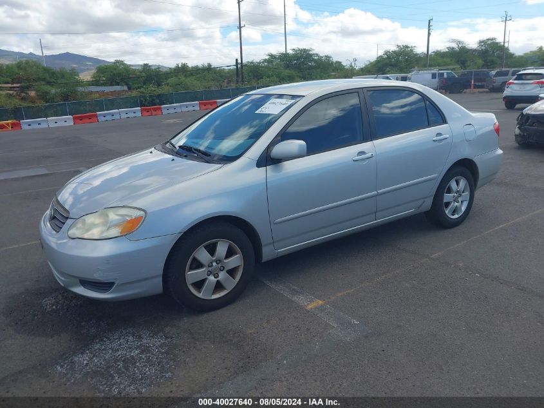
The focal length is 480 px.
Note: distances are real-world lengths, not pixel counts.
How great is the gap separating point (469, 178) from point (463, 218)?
47 cm

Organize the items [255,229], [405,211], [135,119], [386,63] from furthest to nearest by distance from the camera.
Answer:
[386,63]
[135,119]
[405,211]
[255,229]

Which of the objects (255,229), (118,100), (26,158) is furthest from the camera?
(118,100)

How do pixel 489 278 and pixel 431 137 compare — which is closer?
pixel 489 278

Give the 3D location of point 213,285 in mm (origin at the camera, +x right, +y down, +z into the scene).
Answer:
(-448, 620, 3695)

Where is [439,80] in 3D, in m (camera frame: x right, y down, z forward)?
(12.09, -8.93, 34.94)

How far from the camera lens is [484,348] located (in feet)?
10.4

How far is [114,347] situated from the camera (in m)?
3.33

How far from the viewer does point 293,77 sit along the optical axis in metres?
55.2

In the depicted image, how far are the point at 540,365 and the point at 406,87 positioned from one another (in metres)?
3.04

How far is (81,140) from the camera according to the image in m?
16.0

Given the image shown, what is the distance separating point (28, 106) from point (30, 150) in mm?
14612

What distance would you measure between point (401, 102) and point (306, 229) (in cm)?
179

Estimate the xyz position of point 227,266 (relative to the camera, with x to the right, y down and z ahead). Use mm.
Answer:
(-344, 484, 3748)

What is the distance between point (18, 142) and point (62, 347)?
15.0 meters

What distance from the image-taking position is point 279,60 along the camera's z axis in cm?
5900

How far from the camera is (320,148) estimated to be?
4285 mm

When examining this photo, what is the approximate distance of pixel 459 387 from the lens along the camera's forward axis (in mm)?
2799

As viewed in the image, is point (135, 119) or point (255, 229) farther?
point (135, 119)

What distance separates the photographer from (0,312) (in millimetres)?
3891

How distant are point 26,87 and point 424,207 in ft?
138

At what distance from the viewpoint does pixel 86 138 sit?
1628 cm

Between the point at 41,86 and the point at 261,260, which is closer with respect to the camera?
the point at 261,260
